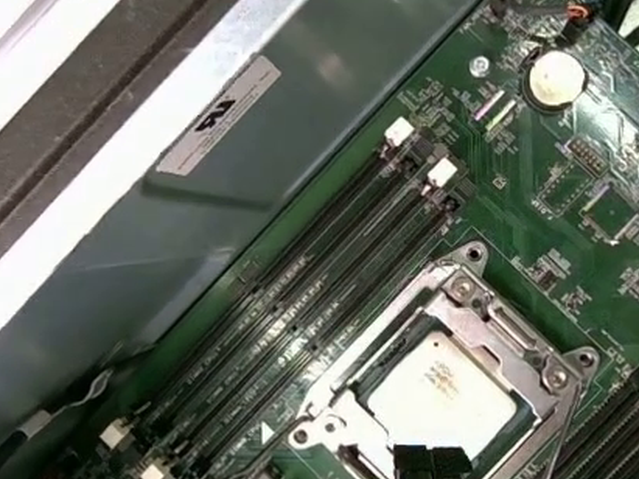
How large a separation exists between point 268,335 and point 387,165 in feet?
0.25

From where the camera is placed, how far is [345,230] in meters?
0.23

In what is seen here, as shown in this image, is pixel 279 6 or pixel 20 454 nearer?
pixel 279 6

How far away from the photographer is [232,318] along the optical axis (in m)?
0.24

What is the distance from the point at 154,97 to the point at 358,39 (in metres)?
0.08

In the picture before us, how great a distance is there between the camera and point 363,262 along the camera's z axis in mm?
227

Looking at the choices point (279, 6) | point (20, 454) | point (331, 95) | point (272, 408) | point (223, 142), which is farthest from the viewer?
point (272, 408)

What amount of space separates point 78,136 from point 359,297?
0.501 feet

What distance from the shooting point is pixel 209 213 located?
0.17 metres

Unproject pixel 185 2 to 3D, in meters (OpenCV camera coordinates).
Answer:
(-0.018, -0.032, 0.083)

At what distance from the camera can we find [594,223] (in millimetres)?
217

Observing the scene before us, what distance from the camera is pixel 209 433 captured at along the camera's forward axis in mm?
239

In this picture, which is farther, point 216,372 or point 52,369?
point 216,372

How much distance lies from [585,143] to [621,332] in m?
0.07

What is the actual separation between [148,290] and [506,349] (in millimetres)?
122

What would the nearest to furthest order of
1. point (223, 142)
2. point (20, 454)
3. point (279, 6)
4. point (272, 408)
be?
1. point (279, 6)
2. point (223, 142)
3. point (20, 454)
4. point (272, 408)

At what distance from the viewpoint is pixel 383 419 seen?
0.22 meters

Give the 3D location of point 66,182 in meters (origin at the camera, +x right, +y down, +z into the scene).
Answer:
(-0.034, -0.008, 0.088)

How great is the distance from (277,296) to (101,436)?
78 mm

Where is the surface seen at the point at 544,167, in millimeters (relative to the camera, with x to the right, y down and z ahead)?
(83, -27, 219)

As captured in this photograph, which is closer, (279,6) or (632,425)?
(279,6)

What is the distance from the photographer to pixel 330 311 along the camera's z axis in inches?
9.09

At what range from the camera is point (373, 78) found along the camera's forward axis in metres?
0.20
